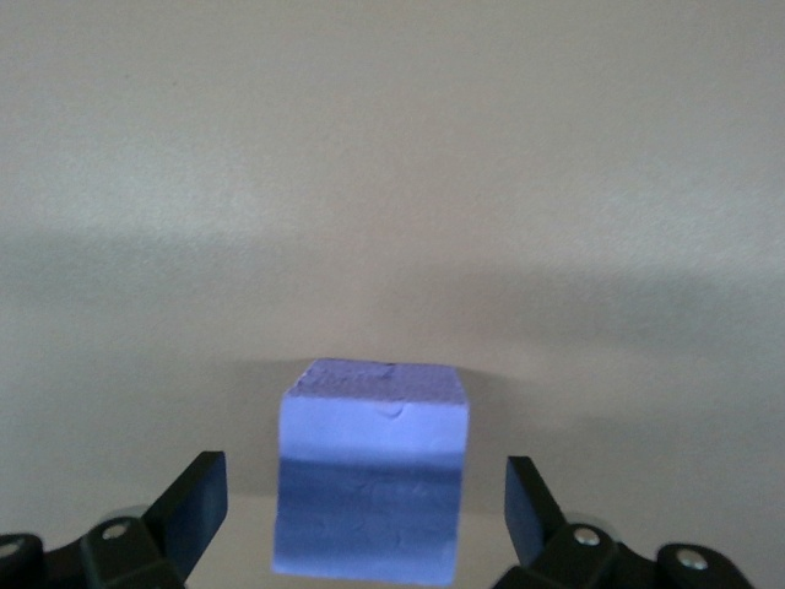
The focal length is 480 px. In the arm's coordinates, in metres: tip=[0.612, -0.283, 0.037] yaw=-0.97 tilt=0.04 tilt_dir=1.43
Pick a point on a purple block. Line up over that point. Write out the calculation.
Purple block: at (372, 474)
Where the gripper would land: (366, 479)
Offset right in the picture ~ 0.003 m
Offset up in the picture ~ 0.010 m
Picture right, in the arm's axes = (cos(yaw), sin(yaw)) = (cos(-0.97), sin(-0.97)) = (0.565, -0.825)
Picture up, in the arm's axes = (-sin(yaw), cos(yaw)) = (0.825, 0.565)
Move = offset right * picture right + offset up * picture up = 0.003 * (0.565, -0.825) + 0.010 * (0.825, 0.565) = (0.010, 0.003) m
New position = tip + move = (0.612, -0.283) + (0.010, 0.003) = (0.622, -0.280) m
Distance to move = sqrt(0.010**2 + 0.003**2) = 0.010 m
Lined up already (within 0.02 m)? 0.010 < 0.02, so yes
